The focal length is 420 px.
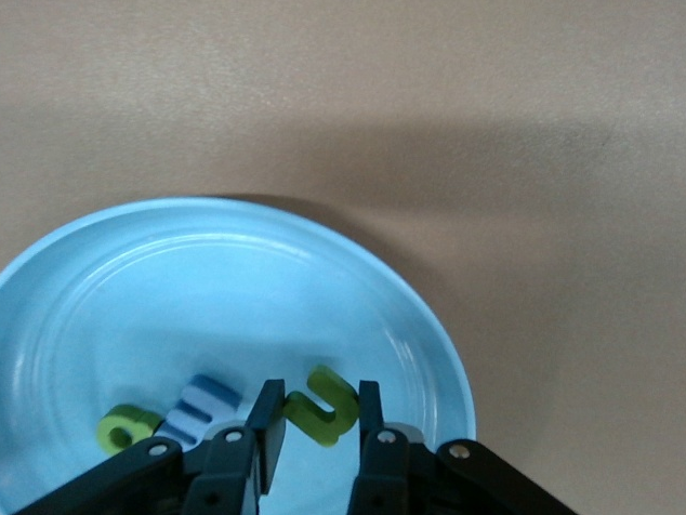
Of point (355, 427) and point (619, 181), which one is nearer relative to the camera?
point (619, 181)

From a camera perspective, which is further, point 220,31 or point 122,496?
point 220,31

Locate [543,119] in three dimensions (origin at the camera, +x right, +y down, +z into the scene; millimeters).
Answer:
(73, -50, 152)

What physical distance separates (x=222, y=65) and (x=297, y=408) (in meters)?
0.124

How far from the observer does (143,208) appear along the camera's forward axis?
0.441ft

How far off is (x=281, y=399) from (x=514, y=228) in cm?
11.0

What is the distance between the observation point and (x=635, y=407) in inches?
7.34

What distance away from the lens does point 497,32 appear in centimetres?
14.4

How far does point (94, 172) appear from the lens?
159 millimetres

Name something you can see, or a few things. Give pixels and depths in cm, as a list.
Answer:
- blue plate (214, 290): 16.7 cm
- green letter (124, 431): 18.1 cm
- blue letter (198, 408): 17.4 cm

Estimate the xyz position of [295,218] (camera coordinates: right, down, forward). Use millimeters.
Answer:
(-15, -13, 134)

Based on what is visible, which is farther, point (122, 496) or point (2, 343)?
point (2, 343)

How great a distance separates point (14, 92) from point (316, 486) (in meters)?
0.202

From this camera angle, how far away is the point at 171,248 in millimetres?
160

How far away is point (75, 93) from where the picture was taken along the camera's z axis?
0.151m

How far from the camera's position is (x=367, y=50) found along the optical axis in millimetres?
146

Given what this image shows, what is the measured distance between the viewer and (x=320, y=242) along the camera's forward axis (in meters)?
0.148

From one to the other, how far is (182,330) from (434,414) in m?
0.110
